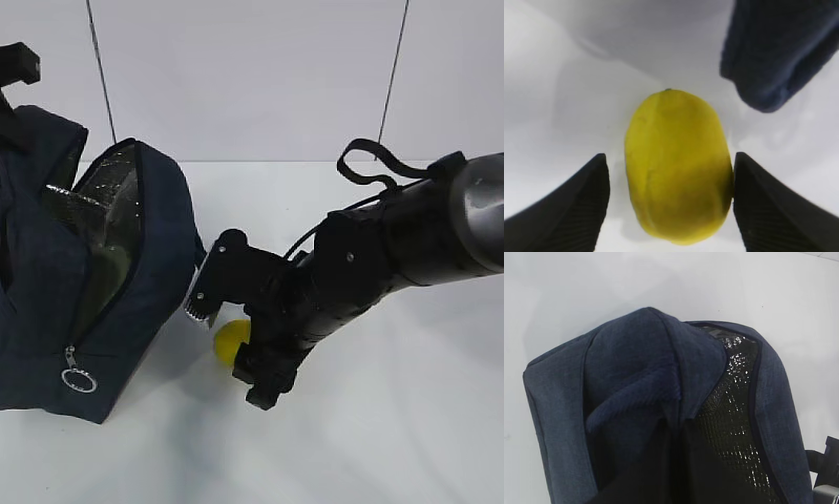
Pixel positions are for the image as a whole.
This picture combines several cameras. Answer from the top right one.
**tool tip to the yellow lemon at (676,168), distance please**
roughly 2.0 centimetres

